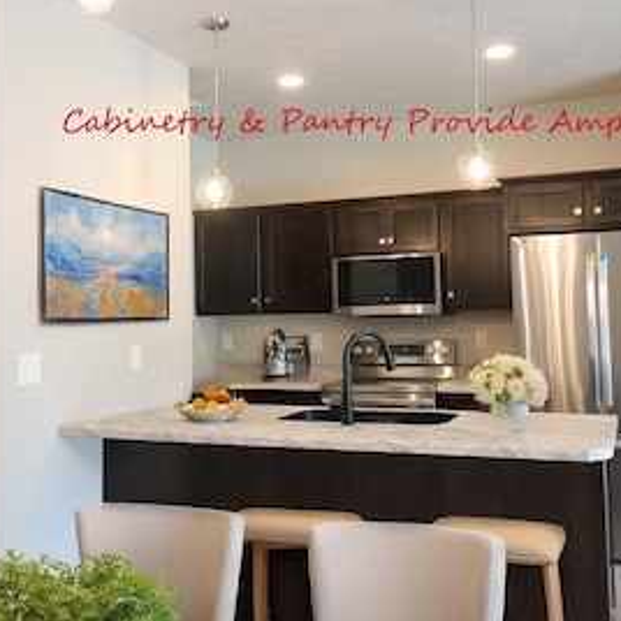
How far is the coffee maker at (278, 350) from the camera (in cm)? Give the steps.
Edges: (278, 327), (277, 379)
Physical size ≈ 37.0 cm
Size in pixels = √((278 - 277)² + (379 - 327)²) = 52 px
Focal length ≈ 770 px
Distance = focal length × physical size / size in pixels = 770 × 37.0 / 52 = 547.9 cm
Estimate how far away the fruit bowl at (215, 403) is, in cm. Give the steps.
Edges: (175, 405), (246, 405)
Physical size ≈ 28.7 cm
Size in pixels = 246 - 175 = 71 px
Distance = focal length × physical size / size in pixels = 770 × 28.7 / 71 = 311.3 cm
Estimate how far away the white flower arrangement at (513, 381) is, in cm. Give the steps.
Edges: (468, 378), (547, 381)
Physical size ≈ 27.7 cm
Size in pixels = √((547 - 468)² + (381 - 378)²) = 79 px
Distance = focal length × physical size / size in pixels = 770 × 27.7 / 79 = 270.0 cm
